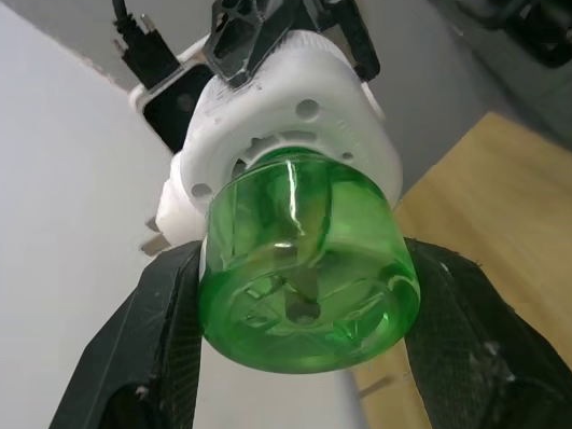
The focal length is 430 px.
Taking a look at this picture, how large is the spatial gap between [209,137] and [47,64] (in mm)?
635

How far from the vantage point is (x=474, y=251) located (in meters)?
0.446

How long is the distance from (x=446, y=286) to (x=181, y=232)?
7.4 centimetres

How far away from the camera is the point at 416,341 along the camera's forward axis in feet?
0.281

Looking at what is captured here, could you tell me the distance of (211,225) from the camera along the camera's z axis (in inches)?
3.46

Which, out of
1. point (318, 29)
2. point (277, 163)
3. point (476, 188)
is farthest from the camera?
point (476, 188)

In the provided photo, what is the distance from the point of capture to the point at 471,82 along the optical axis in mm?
864

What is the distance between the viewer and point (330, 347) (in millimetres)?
86

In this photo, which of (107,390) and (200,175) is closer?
(107,390)

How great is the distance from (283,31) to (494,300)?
0.284 ft

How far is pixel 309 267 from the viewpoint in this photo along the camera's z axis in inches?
2.85

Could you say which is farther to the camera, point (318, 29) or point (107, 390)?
point (318, 29)

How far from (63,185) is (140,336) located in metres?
0.401

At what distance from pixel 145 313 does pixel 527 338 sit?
0.195ft

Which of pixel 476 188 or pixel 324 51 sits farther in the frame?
pixel 476 188

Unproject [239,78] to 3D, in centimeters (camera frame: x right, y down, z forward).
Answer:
(-1.2, -3.4, 10.6)

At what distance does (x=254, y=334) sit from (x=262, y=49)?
0.071 m

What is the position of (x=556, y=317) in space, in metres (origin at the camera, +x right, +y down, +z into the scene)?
(0.209, 0.080, 0.337)

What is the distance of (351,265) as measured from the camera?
2.87 inches

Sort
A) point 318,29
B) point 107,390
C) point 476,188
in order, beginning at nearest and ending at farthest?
point 107,390 < point 318,29 < point 476,188

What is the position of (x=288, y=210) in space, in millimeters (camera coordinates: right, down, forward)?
(0, -1, 77)

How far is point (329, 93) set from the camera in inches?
3.99

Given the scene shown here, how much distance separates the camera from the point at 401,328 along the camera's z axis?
0.082 metres
